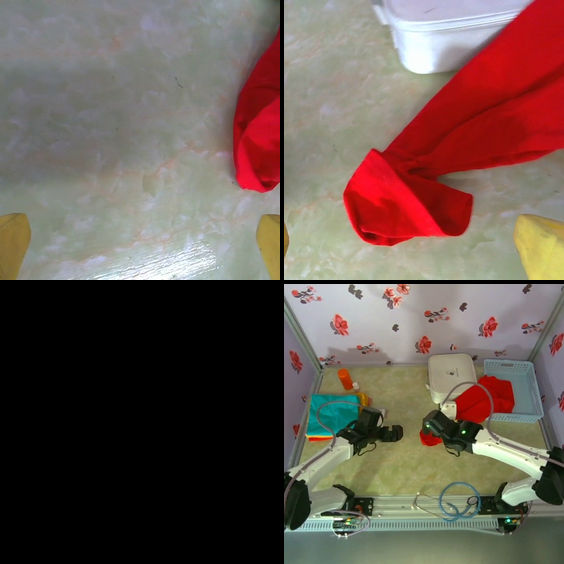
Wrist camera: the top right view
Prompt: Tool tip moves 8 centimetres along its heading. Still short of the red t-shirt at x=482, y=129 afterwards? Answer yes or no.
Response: Yes

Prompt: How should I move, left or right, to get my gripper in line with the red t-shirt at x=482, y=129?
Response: Confirmed: right.

